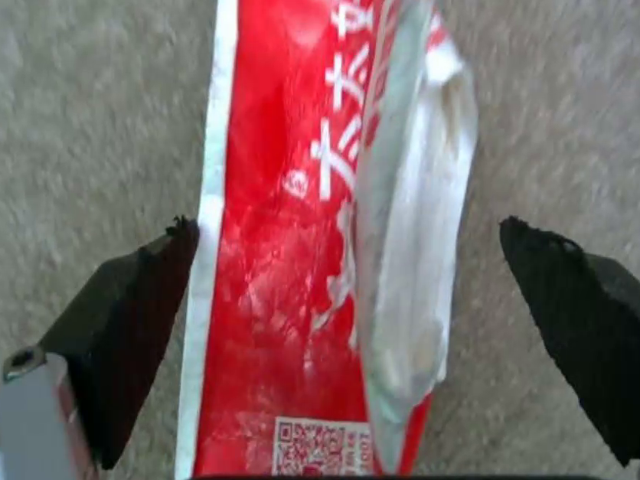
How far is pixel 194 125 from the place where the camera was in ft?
0.444

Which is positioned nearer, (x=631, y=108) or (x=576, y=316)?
(x=576, y=316)

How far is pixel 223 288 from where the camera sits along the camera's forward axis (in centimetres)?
12.7

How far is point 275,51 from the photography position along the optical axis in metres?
0.128

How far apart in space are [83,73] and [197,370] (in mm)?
89

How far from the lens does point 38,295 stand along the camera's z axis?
0.418ft

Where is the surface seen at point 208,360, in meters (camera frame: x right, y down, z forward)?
(-0.038, 0.031, 0.128)

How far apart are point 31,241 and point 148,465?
71mm

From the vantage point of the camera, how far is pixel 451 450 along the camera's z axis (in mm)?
142

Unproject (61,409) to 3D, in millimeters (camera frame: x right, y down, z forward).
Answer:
(-43, 21, 62)

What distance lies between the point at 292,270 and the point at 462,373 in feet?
0.242

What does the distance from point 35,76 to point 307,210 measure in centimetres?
10.3

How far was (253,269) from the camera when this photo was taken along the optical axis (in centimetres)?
12.6

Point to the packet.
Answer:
(290,264)

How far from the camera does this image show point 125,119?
13.3 cm

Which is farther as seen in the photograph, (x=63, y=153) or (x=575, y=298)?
(x=63, y=153)

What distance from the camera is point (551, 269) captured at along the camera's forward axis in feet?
0.330

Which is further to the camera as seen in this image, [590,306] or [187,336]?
[187,336]
